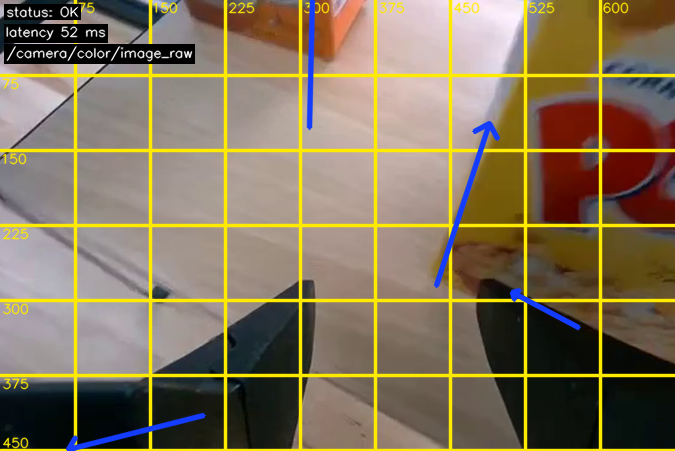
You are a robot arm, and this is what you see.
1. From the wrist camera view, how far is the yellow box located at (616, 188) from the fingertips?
5.9 cm
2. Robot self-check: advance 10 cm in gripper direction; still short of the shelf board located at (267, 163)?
no
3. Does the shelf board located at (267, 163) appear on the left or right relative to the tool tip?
left
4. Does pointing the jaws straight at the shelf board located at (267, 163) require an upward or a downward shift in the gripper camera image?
up
